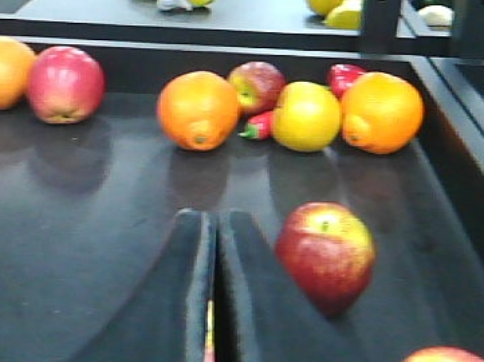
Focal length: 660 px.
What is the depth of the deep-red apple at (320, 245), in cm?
47.9
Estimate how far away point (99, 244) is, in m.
0.601
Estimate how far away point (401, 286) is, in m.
0.560
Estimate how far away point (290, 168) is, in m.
0.751
